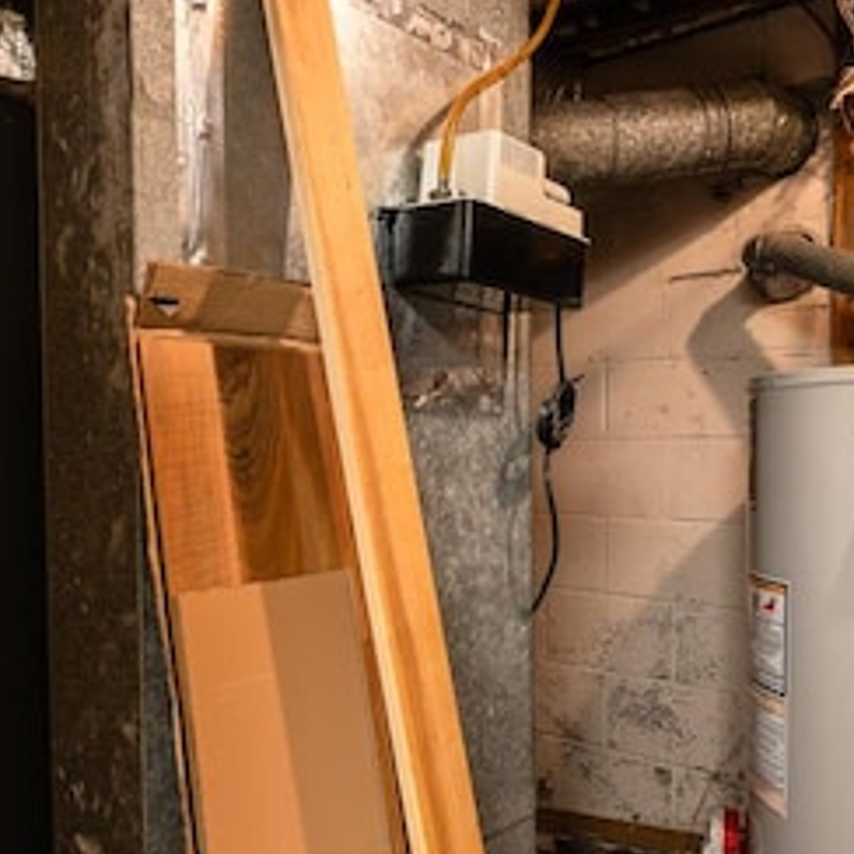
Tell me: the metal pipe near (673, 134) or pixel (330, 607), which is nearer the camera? Pixel (330, 607).
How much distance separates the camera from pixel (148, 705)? 1.11 metres.
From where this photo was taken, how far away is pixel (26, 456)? 1.25 metres.
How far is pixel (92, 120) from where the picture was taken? 1.14 metres.
